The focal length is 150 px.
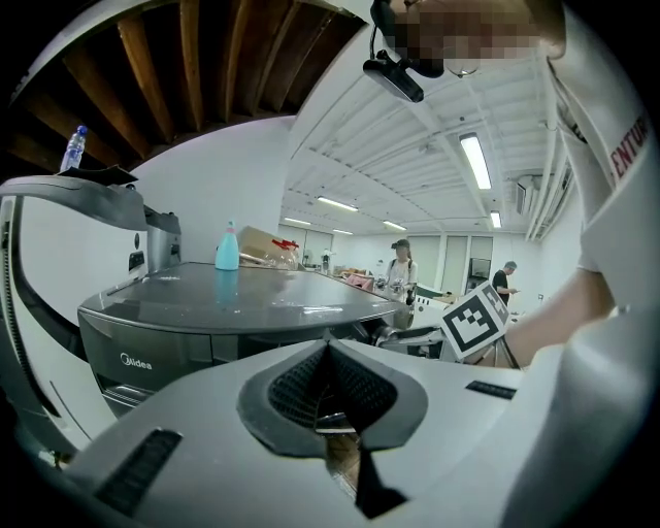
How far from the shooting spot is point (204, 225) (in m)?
1.205

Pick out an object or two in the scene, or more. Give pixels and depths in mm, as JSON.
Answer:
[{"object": "washing machine", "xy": [196, 310], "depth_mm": 164}]

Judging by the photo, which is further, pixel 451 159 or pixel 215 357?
pixel 451 159

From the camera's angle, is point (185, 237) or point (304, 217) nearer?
point (185, 237)

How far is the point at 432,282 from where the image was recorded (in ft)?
13.964

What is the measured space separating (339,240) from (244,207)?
192.03 inches

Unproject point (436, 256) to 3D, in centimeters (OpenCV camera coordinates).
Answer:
(337.8, -24.4, 423.4)

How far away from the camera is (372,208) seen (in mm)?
4357

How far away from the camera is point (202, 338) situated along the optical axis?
0.426ft

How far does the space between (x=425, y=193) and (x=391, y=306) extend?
3.680 meters

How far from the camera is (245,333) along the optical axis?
0.502 feet

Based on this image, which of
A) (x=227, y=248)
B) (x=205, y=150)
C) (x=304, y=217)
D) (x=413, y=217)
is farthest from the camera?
(x=304, y=217)

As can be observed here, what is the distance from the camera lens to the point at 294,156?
205.7 cm

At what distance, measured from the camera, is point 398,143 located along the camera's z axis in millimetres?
1731

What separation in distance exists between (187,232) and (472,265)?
6275 millimetres

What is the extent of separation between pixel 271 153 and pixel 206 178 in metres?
0.751

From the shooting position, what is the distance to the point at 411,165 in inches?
84.09

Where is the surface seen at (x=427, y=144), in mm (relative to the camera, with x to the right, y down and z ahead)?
(1070, -1278, 1252)
